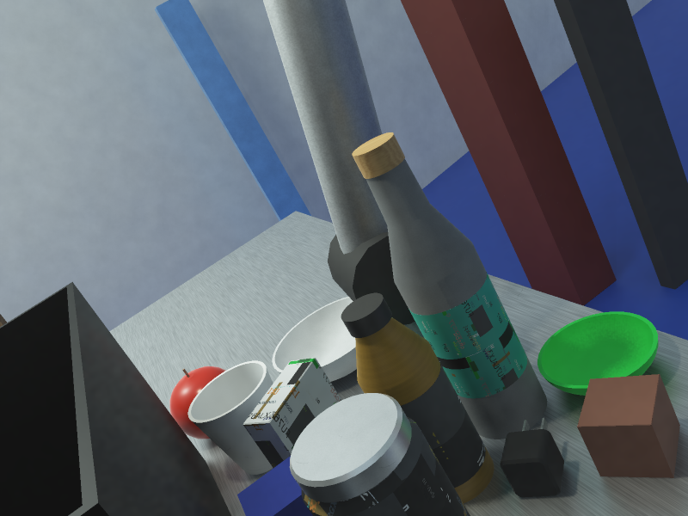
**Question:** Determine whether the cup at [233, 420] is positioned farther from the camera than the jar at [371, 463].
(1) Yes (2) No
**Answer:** 1

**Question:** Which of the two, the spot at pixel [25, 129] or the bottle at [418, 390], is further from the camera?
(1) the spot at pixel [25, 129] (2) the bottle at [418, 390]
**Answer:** 1

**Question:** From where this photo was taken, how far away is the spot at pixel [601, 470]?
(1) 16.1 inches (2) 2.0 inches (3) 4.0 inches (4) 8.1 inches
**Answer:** 1

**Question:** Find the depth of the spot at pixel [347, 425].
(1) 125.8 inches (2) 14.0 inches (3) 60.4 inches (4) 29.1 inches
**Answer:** 2

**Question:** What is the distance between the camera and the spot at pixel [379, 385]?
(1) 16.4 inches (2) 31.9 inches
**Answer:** 1

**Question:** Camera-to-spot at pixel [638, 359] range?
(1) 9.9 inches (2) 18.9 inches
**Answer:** 2

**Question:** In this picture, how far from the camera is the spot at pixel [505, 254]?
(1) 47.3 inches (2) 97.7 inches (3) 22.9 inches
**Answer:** 2

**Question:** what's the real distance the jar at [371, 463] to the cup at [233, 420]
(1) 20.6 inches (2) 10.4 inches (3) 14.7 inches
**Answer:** 2

